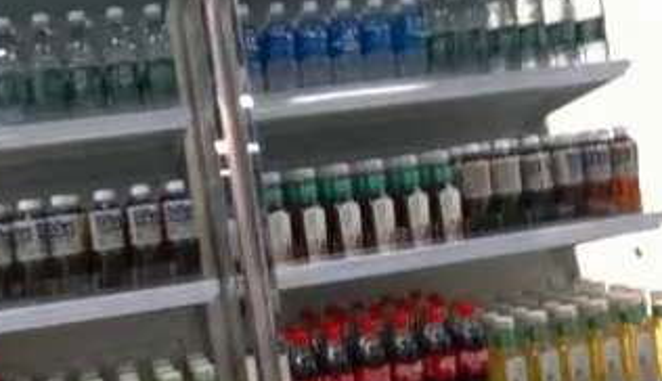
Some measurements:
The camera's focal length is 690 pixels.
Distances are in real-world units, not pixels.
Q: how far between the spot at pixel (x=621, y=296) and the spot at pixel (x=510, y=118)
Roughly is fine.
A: ~57 cm
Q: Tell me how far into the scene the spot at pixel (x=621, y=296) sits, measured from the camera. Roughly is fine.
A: ~158 cm
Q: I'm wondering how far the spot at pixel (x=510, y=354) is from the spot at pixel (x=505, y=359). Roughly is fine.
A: ~1 cm
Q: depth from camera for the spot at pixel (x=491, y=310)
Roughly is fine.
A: ~162 cm
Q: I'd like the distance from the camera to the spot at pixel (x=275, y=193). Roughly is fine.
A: ~138 cm
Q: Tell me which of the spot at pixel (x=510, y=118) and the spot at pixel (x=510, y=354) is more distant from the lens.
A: the spot at pixel (x=510, y=118)
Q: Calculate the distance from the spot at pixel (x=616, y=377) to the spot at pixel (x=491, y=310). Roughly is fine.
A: ~28 cm
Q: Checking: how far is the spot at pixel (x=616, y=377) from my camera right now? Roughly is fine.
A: ~152 cm
